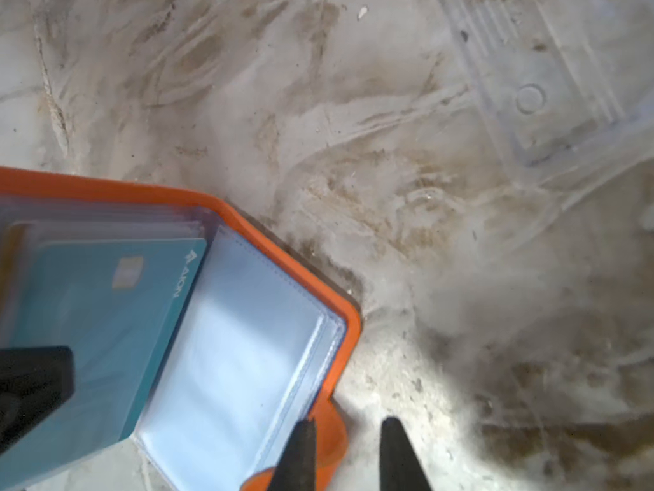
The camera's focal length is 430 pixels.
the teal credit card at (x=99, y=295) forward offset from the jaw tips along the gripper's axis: 1.7 in
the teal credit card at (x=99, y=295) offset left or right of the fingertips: Left by 2.9 in
